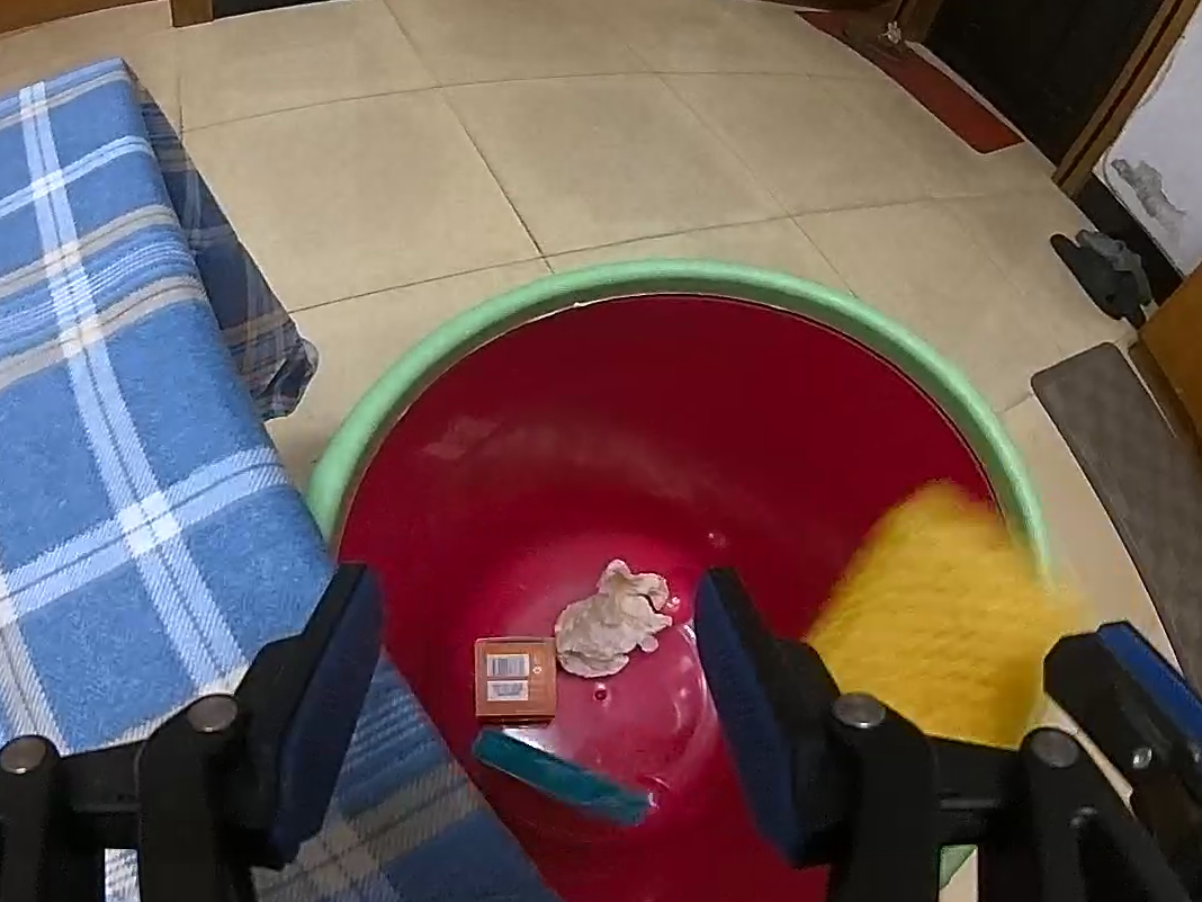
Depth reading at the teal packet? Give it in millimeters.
I'd say 321 mm.

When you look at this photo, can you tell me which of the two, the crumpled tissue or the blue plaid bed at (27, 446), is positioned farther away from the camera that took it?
That's the crumpled tissue.

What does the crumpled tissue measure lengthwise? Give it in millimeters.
around 79 mm

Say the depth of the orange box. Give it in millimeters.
Roughly 346 mm.

